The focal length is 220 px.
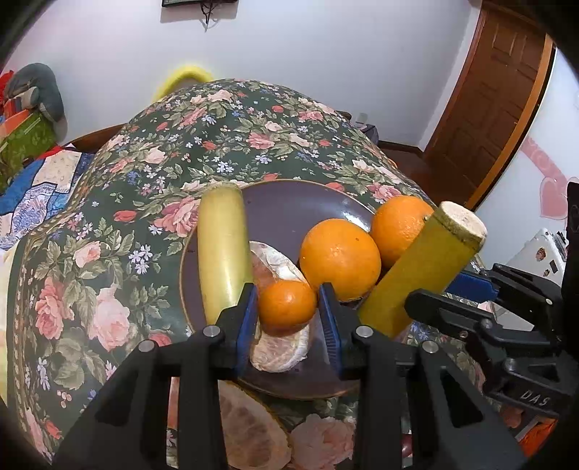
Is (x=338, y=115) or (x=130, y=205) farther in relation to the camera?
(x=338, y=115)

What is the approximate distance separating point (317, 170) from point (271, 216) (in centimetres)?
14.0

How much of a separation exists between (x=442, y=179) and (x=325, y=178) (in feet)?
6.588

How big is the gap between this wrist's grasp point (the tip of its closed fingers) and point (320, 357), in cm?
5.9

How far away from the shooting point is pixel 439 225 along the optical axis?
0.093m

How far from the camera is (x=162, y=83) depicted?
0.889 metres

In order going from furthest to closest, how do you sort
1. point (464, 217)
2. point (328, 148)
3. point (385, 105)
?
point (385, 105)
point (328, 148)
point (464, 217)

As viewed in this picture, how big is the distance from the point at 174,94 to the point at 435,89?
2085 millimetres

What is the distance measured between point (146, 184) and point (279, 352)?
26.2cm

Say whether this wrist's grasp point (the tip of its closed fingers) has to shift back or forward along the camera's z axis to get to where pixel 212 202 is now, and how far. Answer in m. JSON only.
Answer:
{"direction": "forward", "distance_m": 0.020}

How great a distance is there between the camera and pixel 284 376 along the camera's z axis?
0.124 metres

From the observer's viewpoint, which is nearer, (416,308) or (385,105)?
(416,308)

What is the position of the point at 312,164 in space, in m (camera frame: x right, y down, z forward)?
(0.034, -0.102, 0.317)

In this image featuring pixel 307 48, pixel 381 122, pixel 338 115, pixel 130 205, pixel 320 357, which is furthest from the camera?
pixel 381 122

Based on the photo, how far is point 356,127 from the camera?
1.397 meters

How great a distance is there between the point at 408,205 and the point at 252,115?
362 millimetres

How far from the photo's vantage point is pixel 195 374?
54mm

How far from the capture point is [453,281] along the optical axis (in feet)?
0.383

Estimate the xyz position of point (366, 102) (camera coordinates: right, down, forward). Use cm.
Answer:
(58.4, -99.2, 141.2)

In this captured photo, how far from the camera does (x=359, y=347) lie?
0.071 m

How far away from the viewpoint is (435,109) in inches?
60.83

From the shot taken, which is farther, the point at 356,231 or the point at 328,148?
the point at 328,148

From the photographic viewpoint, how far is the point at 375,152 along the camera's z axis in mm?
457

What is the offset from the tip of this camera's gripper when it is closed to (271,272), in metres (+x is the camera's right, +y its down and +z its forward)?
(-0.013, -0.007, 0.024)

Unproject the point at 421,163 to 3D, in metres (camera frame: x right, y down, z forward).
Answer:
(1.303, -0.690, 1.854)

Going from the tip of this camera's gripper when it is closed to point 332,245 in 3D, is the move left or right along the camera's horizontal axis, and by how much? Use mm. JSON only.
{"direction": "right", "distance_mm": 28}

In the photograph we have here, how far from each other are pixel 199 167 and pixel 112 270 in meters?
0.201
